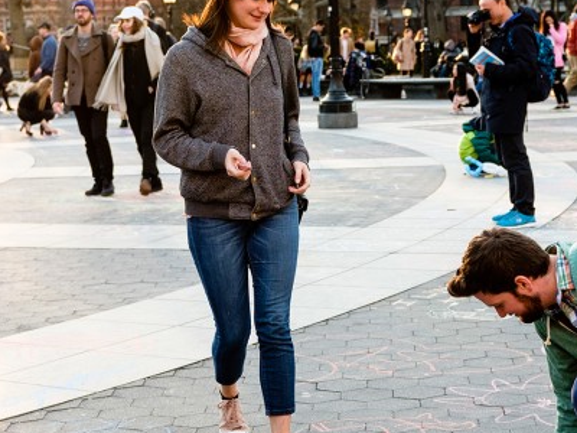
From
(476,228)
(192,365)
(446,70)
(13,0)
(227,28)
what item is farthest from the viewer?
(13,0)

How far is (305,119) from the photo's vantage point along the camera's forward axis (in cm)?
2312

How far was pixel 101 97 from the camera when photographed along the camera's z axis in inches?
462

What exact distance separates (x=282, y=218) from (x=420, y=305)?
9.00 ft

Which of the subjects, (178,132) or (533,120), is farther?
(533,120)

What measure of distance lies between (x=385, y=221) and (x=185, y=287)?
2.64 meters

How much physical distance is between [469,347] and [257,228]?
1.94m

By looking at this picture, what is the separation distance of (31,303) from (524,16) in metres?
4.25

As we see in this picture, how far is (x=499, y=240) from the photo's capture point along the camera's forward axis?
11.4 ft

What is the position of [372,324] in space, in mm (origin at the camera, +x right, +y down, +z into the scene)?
(448, 571, 6724)

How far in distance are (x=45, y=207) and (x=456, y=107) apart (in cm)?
1214

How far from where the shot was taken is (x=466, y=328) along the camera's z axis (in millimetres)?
6500

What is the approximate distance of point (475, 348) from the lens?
606 cm

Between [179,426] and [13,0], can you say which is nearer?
[179,426]

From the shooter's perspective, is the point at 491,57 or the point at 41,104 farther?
the point at 41,104

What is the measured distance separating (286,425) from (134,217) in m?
6.75

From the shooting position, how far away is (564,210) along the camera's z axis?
10279mm

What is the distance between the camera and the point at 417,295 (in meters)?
7.40

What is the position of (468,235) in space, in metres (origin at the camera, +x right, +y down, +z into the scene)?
(1.32, 0.14, 9.29)

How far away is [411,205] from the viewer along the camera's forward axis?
10.9m

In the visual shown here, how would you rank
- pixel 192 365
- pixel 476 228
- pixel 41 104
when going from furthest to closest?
pixel 41 104 → pixel 476 228 → pixel 192 365

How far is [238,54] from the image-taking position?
4530 mm

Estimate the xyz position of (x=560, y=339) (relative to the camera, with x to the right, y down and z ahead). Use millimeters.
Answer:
(794, 361, 3659)
